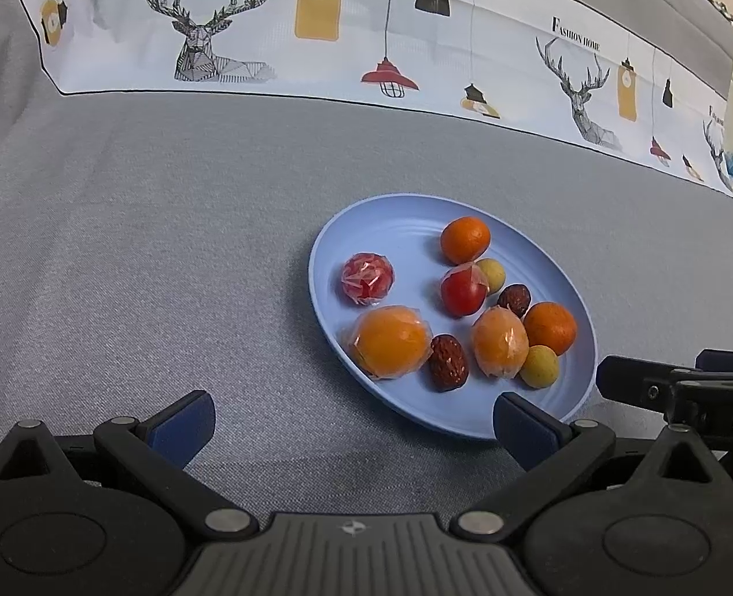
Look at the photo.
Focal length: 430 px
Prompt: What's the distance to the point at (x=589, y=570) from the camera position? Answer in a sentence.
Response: Its depth is about 4.5 cm.

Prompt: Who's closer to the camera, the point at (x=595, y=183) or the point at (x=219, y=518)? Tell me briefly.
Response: Closer: the point at (x=219, y=518)

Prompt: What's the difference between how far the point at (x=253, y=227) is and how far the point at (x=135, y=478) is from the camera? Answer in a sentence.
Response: I'd say 23.0 cm.

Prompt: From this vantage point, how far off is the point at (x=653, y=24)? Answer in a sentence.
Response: I'd estimate 63.8 cm.

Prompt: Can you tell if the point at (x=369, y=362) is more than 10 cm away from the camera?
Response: yes

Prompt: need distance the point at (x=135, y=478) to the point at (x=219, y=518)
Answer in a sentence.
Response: My estimate is 2.3 cm.

